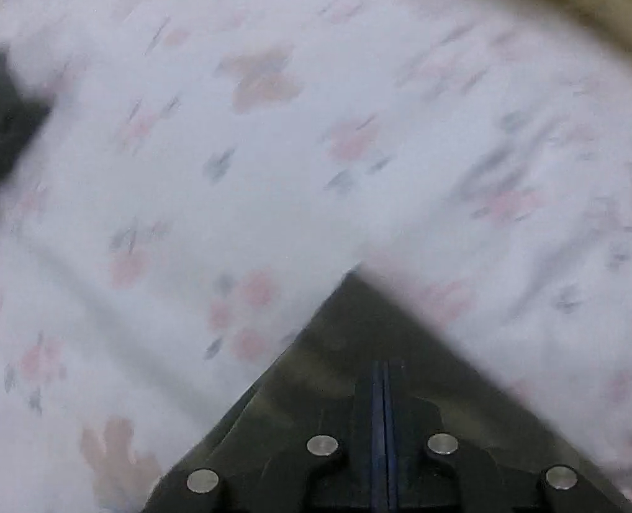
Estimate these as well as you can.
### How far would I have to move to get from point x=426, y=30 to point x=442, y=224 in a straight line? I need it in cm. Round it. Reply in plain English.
Point x=426, y=30 and point x=442, y=224 sit about 20 cm from each other.

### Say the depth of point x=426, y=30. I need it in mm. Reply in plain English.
Seen from the camera, point x=426, y=30 lies at a depth of 280 mm.

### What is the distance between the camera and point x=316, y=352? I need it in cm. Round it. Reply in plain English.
The distance from the camera to point x=316, y=352 is 16 cm.

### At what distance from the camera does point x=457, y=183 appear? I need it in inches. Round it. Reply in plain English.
The z-distance from the camera to point x=457, y=183 is 8 in.

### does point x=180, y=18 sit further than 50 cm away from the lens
nope

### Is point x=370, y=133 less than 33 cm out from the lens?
yep

